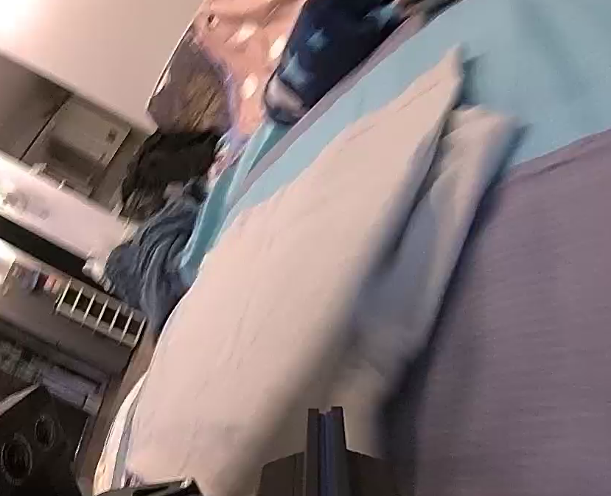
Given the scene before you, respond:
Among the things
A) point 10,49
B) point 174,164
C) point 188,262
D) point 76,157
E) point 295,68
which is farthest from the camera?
point 76,157

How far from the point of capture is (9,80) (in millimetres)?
2929

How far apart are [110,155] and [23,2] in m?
2.518

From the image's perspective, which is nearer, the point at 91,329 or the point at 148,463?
the point at 148,463

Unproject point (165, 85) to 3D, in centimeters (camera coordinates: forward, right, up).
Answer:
(167.7, -55.6, 65.7)

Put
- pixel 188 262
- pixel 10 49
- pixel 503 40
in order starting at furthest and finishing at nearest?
pixel 10 49, pixel 188 262, pixel 503 40

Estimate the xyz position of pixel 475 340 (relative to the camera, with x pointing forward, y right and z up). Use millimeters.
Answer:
(162, 64, -34)

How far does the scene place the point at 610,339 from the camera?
0.375 ft

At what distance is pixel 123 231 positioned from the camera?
3360 mm

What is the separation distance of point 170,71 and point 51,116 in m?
2.886

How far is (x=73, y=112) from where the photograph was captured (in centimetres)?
385.3

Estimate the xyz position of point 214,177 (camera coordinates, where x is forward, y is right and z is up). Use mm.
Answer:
(1409, -288, 224)

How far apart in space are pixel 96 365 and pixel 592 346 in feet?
17.045

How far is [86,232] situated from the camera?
3.407 metres

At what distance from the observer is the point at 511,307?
6.09 inches

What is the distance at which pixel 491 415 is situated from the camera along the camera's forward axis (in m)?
0.137

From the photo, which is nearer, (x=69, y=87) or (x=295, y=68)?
(x=295, y=68)

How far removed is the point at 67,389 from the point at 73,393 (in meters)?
0.090

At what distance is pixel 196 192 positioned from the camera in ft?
4.569

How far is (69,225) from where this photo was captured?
3372 mm

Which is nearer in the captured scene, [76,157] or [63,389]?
[76,157]

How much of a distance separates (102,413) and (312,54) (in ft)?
17.307

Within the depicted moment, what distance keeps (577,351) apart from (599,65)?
145 millimetres
